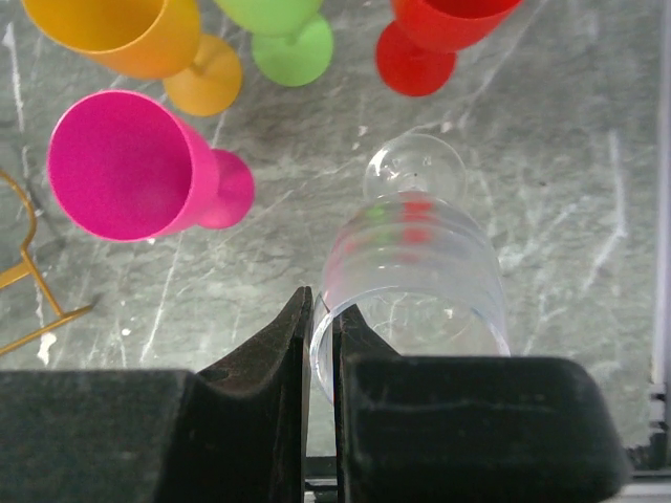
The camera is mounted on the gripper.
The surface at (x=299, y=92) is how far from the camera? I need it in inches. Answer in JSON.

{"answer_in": 15.1}

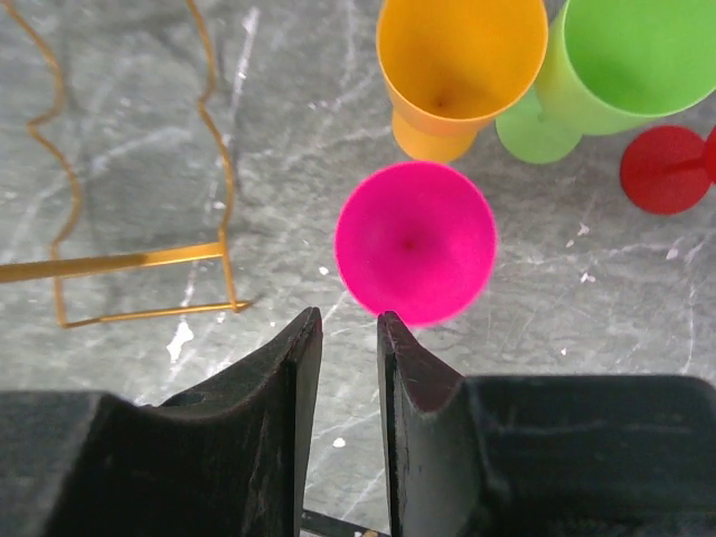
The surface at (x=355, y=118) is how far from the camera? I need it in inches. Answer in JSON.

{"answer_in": 15.1}

